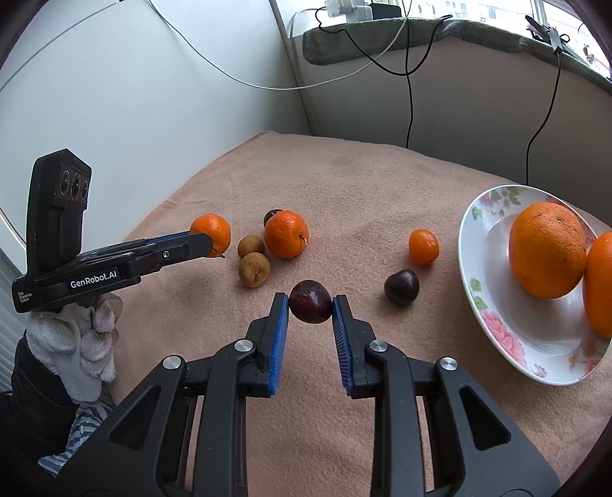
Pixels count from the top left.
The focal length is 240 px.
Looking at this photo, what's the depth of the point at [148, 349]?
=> 17.1 centimeters
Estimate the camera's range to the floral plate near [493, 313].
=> 10.6 centimeters
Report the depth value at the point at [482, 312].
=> 10.3 centimeters
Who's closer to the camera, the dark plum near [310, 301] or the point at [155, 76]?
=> the dark plum near [310, 301]
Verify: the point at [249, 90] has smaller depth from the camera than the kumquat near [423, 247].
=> no
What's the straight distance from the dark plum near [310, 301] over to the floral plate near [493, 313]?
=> 11.4 centimeters
